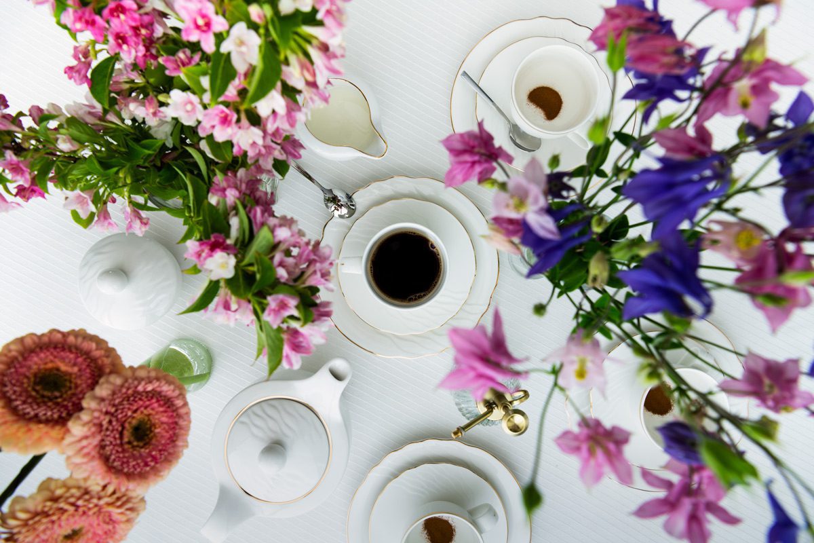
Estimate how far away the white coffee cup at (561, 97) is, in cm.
60.4
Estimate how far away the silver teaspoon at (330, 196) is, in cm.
63.4
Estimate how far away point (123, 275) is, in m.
0.569
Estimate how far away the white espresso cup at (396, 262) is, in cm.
58.6
